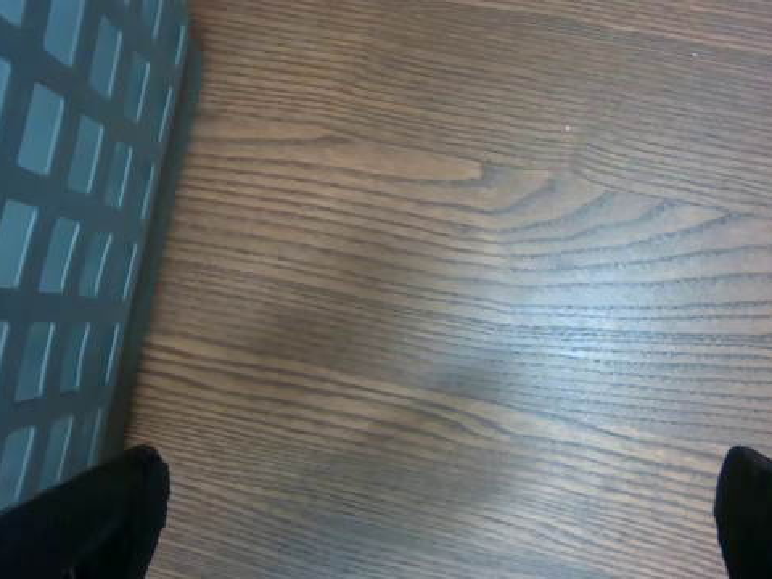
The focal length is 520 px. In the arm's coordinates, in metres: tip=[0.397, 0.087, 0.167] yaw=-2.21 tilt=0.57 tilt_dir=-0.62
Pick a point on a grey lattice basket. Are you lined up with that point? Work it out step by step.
Grey lattice basket: pixel (58, 79)
Where the gripper would land: (438, 396)
Error right in the image ≈ -0.119 m
Error up in the image ≈ 0.107 m
Image right, in the arm's axes = (cos(yaw), sin(yaw)) = (cos(-2.21), sin(-2.21)) = (-0.597, -0.803)
Image up, in the arm's axes = (-sin(yaw), cos(yaw)) = (0.803, -0.597)
Move = error right * image right + error up * image up = -0.119 * (-0.597, -0.803) + 0.107 * (0.803, -0.597) = (0.157, 0.032) m
Goal = tip + move = (0.397, 0.087) + (0.157, 0.032) = (0.554, 0.119) m
Distance to move = sqrt(0.157^2 + 0.032^2) = 0.160 m
Lined up (within 0.02 m)? 0.160 >= 0.02, so no
